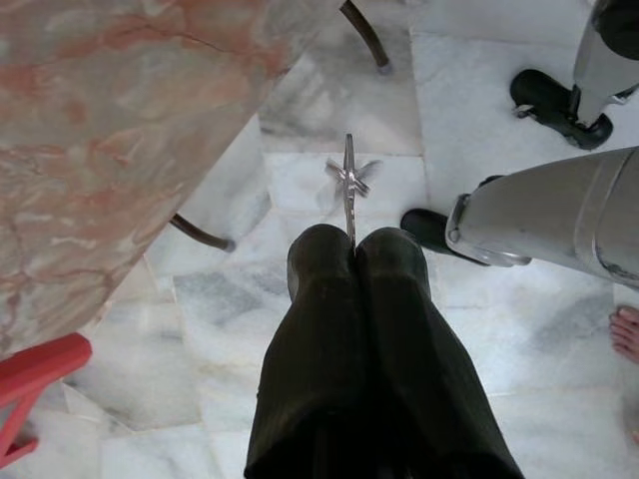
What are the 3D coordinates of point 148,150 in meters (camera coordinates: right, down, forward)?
(-0.180, -0.094, 0.414)

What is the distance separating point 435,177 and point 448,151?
5.3cm

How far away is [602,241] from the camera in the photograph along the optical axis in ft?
0.84

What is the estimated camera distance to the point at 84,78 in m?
0.30

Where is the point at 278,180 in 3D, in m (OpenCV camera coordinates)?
(-0.088, -0.122, 0.809)

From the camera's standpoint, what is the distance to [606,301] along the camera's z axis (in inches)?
29.28

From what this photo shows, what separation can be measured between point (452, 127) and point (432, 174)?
93mm

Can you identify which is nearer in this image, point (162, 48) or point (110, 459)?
point (162, 48)

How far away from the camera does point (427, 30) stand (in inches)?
28.92

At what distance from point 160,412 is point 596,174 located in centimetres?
97.0

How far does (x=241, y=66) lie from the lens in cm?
45.1

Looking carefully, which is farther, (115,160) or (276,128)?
(276,128)

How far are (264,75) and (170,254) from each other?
1.655 ft

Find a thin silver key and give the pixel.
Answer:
(349, 180)

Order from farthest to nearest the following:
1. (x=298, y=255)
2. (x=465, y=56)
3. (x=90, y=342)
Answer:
1. (x=90, y=342)
2. (x=465, y=56)
3. (x=298, y=255)

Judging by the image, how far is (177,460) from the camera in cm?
93.1

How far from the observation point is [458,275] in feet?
2.54

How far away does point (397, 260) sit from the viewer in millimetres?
83
